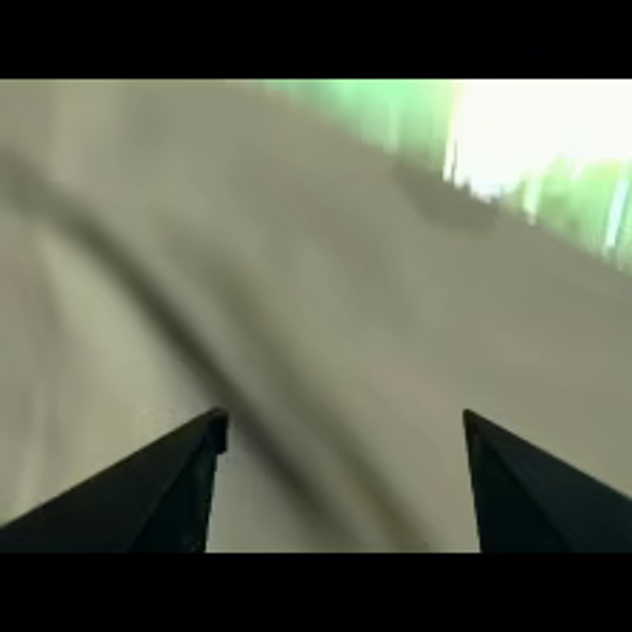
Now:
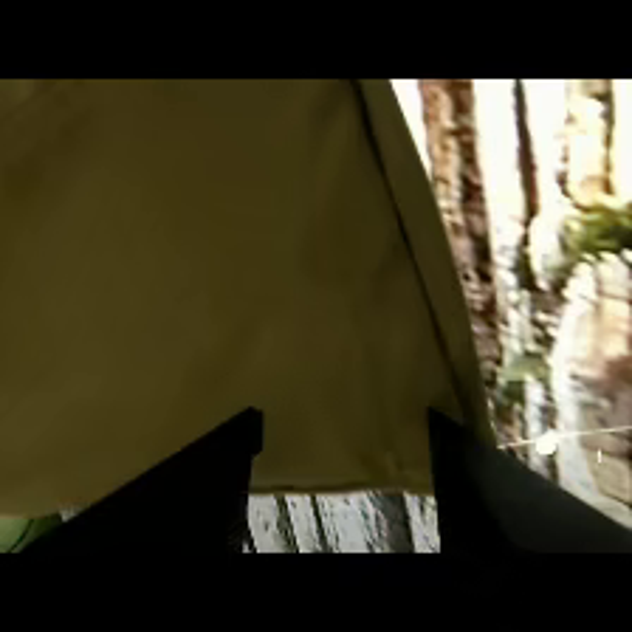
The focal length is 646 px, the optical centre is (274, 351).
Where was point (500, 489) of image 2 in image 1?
on the gripper
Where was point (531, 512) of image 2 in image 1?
on the gripper
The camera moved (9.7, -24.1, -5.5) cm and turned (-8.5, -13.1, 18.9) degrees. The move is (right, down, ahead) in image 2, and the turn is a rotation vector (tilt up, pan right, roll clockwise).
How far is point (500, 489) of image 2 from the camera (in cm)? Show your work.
In image 1: it moves with the camera, so can't triangulate
Depth by eye ~ 12.0 cm
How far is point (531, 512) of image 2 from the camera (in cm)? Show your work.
In image 1: it moves with the camera, so can't triangulate
Depth by eye ~ 11.1 cm
